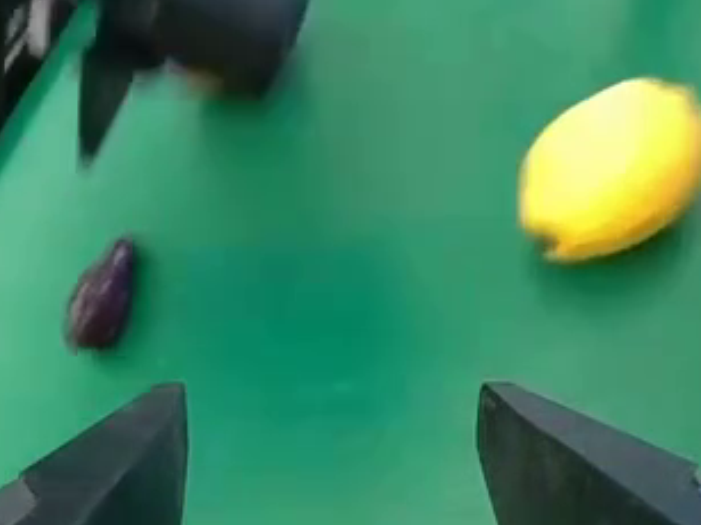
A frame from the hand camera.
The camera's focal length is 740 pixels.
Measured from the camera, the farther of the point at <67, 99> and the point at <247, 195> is the point at <67, 99>.
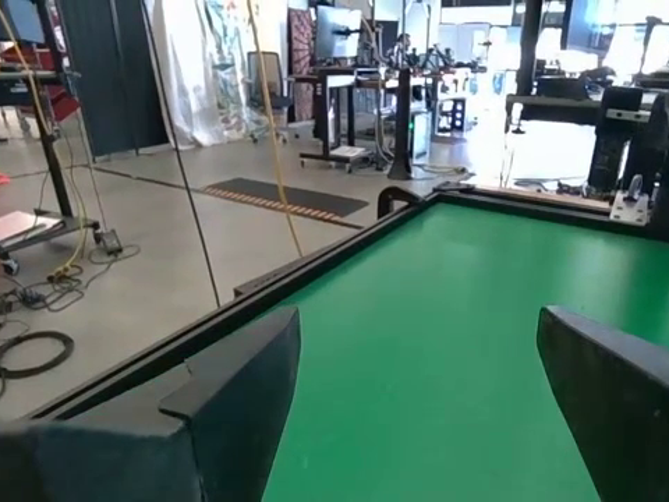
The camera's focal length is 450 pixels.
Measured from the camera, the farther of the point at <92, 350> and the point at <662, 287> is the point at <92, 350>.
